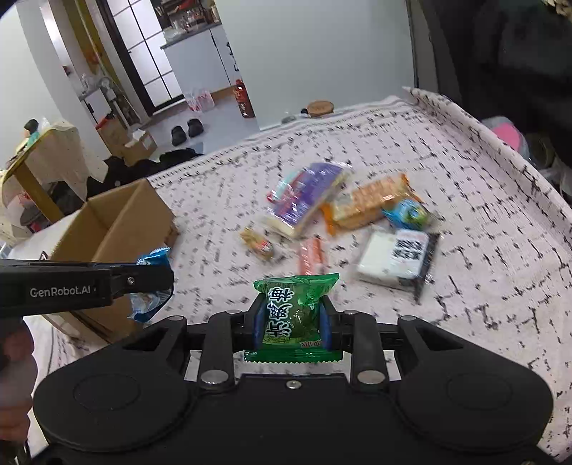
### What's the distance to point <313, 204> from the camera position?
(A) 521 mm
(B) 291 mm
B

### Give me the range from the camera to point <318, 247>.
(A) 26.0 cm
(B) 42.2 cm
A

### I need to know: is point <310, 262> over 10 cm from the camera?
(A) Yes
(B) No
A

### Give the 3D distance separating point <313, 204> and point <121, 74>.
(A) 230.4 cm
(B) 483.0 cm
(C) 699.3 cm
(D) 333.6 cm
D

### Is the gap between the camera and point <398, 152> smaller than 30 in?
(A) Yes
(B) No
A

